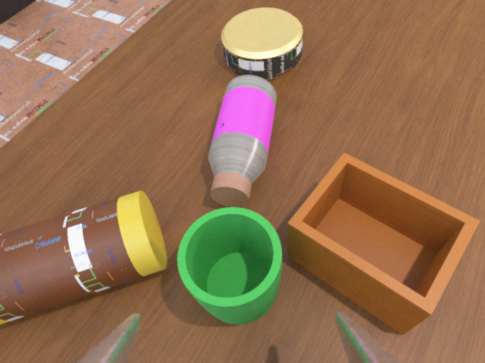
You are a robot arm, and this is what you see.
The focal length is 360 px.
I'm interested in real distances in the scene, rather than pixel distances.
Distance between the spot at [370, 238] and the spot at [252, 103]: 14.1 centimeters
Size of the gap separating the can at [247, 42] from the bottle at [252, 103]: 4.4 centimeters
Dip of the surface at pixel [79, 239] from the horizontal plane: 14°
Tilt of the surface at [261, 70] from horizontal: 90°
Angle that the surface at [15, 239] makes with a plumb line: 73°
